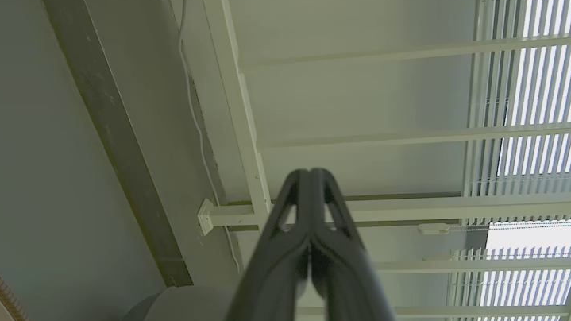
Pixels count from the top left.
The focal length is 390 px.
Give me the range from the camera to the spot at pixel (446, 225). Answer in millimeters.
I'd estimate 1038 mm.

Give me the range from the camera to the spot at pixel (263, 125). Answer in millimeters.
I'd estimate 1025 mm.

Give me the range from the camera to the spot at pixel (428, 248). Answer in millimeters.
I'd estimate 1144 mm.

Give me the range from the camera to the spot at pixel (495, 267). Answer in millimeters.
I'd estimate 1040 mm.

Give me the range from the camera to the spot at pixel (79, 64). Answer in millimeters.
I'd estimate 677 mm.

